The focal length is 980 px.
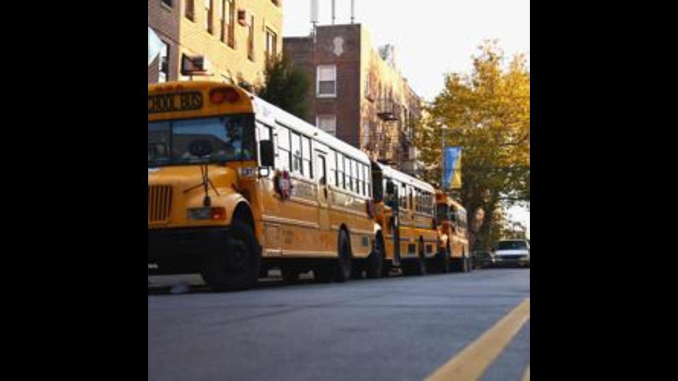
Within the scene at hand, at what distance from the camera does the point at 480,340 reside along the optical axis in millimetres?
6957

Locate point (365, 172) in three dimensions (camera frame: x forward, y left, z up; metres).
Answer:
(21.73, -0.59, 0.40)

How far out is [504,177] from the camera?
172ft

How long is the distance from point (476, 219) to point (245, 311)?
63.5m

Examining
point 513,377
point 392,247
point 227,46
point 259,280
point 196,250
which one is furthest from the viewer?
point 227,46

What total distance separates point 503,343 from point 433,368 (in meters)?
1.46

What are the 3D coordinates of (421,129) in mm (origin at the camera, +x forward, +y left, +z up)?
(55344, -4661, 3445)

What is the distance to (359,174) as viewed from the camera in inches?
828

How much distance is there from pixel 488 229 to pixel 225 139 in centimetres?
5267

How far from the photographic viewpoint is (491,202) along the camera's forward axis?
187 feet

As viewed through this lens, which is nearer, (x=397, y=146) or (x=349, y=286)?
(x=349, y=286)

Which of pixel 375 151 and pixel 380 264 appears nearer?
pixel 380 264

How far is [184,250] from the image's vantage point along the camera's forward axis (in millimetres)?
12977

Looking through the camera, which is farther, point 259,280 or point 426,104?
point 426,104

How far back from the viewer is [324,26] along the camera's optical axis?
53.1 metres

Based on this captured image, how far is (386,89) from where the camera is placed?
5856 cm

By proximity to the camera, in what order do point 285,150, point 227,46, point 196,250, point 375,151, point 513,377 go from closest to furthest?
1. point 513,377
2. point 196,250
3. point 285,150
4. point 227,46
5. point 375,151

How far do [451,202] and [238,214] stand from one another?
21.9 metres

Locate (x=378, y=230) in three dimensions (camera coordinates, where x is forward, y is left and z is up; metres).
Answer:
(21.89, -0.88, -0.89)

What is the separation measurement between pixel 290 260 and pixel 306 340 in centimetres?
933

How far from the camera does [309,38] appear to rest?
172ft

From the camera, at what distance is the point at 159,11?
26.6 metres

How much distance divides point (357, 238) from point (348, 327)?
11.9m
